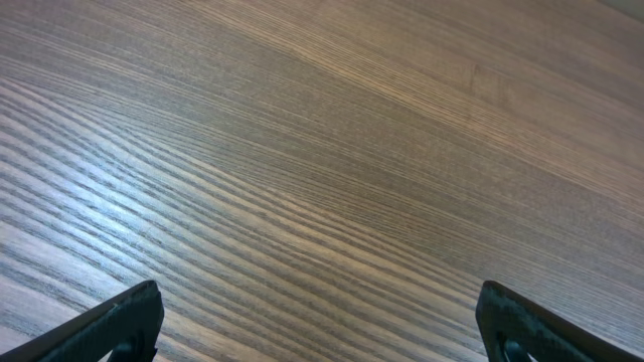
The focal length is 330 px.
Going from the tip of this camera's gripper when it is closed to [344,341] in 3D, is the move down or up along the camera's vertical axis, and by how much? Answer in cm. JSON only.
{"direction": "down", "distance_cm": 5.3}

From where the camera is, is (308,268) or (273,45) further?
(273,45)

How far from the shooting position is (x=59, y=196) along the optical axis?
17.4 cm

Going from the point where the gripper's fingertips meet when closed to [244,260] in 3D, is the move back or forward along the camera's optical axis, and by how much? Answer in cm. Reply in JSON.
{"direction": "forward", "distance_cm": 8.7}

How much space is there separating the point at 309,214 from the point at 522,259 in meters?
0.157

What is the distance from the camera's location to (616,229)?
0.884 feet

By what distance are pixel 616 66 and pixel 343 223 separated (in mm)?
436

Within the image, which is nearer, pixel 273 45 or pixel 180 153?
pixel 180 153

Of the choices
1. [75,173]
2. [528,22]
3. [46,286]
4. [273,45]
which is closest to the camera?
[46,286]

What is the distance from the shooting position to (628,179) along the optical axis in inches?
12.01

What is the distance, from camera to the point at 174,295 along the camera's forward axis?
0.166 m

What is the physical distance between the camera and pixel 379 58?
0.294 meters

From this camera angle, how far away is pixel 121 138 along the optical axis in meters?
0.197

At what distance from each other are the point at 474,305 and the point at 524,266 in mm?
55

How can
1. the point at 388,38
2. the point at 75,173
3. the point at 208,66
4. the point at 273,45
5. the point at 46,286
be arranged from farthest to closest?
the point at 388,38, the point at 273,45, the point at 208,66, the point at 75,173, the point at 46,286

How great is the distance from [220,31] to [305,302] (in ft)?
0.705

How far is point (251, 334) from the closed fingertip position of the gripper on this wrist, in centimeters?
9.1

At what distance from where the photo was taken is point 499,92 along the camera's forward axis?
317 mm

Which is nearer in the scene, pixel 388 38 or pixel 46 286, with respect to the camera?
pixel 46 286

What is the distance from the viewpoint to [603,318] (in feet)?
0.739

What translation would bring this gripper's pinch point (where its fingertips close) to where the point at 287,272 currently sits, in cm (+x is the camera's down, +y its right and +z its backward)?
(1.7, -1.9, -9.0)

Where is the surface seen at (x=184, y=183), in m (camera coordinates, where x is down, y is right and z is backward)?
(0.001, -0.082, -0.194)

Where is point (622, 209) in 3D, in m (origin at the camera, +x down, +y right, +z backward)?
(0.024, 0.263, -0.283)

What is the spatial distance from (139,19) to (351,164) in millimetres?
194

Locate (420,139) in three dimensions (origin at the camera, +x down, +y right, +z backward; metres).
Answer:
(-0.034, 0.078, -0.260)

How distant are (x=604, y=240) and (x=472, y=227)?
0.123 metres

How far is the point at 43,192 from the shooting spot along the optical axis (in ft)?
0.565
